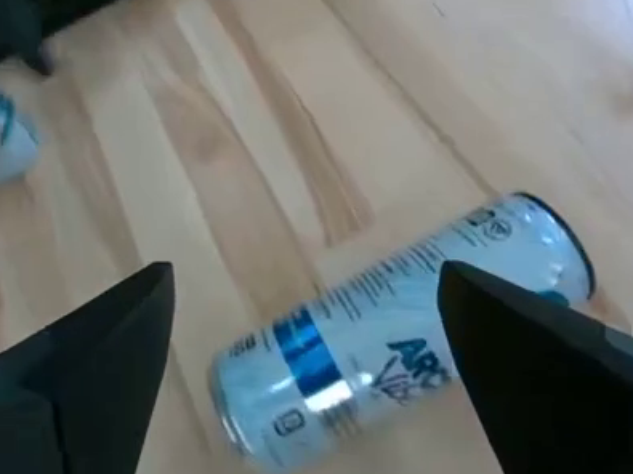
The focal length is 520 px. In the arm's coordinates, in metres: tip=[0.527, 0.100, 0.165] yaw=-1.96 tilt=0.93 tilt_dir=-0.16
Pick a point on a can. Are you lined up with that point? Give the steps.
Can: pixel (401, 333)
Where the gripper would land if lowered vertically: (377, 384)
Error right in the picture ≈ 0.011 m
Error up in the picture ≈ 0.018 m
Picture right, in the arm's axes = (cos(yaw), sin(yaw)) = (cos(-1.96), sin(-1.96)) = (-0.379, -0.925)
Picture up, in the arm's axes = (-sin(yaw), cos(yaw)) = (0.925, -0.379)
Move = error right × picture right + error up × picture up = 0.011 × (-0.379, -0.925) + 0.018 × (0.925, -0.379) = (0.012, -0.017) m
New position = tip + move = (0.527, 0.100) + (0.012, -0.017) = (0.539, 0.083) m
Distance to move = √(0.012² + (-0.017)²) = 0.021 m
Lined up (within 0.02 m)? 0.021 ≥ 0.02, so no
